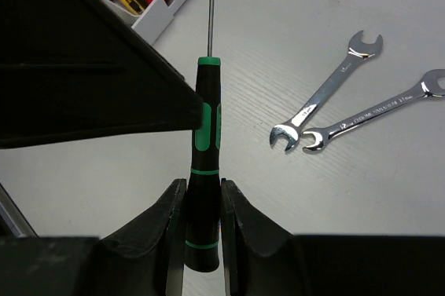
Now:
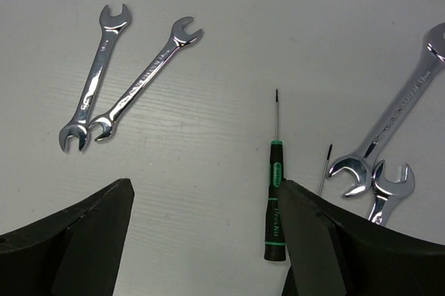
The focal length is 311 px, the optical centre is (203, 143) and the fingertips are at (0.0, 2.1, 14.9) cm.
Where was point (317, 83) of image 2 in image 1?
out of view
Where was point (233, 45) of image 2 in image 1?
out of view
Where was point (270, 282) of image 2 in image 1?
out of view
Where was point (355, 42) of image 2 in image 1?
out of view
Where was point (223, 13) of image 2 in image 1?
out of view
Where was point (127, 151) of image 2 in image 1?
[329, 172]
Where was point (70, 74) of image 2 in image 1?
[300, 80]
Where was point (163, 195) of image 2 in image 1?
[349, 228]
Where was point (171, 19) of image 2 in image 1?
[426, 66]
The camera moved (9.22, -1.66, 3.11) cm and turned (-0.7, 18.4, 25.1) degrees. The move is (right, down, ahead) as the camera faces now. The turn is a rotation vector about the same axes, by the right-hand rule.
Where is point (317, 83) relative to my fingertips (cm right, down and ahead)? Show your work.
Match in image 1: out of view, so can't triangulate
Depth ≈ 27.4 cm
Right of the camera = (x - centre x) * depth / focal length = (317 - 203) * 27.4 / 311 = 10.0 cm
Down from the camera = (y - centre y) * depth / focal length = (83 - 143) * 27.4 / 311 = -5.3 cm
From the fingertips = (right, down, depth) - fingertips = (10.0, -5.3, 27.4) - (0.0, 2.1, 14.9) = (10.0, -7.4, 12.5) cm
Between the fingers? no
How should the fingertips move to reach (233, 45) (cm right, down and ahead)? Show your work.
Match in image 1: out of view, so can't triangulate
Depth ≈ 29.1 cm
Right of the camera = (x - centre x) * depth / focal length = (233 - 203) * 29.1 / 311 = 2.8 cm
Down from the camera = (y - centre y) * depth / focal length = (45 - 143) * 29.1 / 311 = -9.2 cm
From the fingertips = (right, down, depth) - fingertips = (2.8, -9.2, 29.1) - (0.0, 2.1, 14.9) = (2.8, -11.3, 14.2) cm
Between the fingers? no
